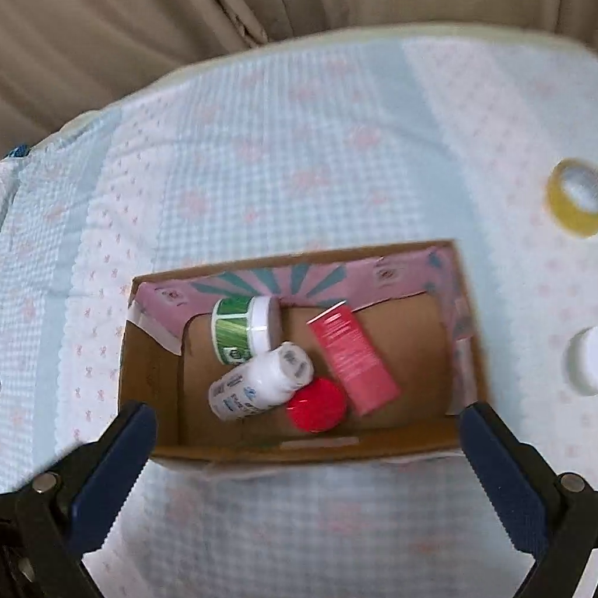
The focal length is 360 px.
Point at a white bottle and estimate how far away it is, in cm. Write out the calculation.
Position in the image: (264, 383)
Edges: (249, 361), (271, 407)
Size in the image = √((271 - 249)² + (407 - 361)²) = 51 px
True size ≈ 4.4 cm
Depth = focal length × true size / size in the image = 360 × 4.4 / 51 = 31.1 cm
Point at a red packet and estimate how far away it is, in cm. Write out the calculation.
Position in the image: (349, 351)
Edges: (325, 310), (381, 406)
Size in the image = √((381 - 325)² + (406 - 310)²) = 111 px
True size ≈ 10.2 cm
Depth = focal length × true size / size in the image = 360 × 10.2 / 111 = 33.1 cm
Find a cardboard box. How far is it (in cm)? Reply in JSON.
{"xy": [407, 329], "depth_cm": 33.8}
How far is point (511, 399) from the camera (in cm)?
29.1
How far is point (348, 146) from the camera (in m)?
0.433
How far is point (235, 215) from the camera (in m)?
0.437
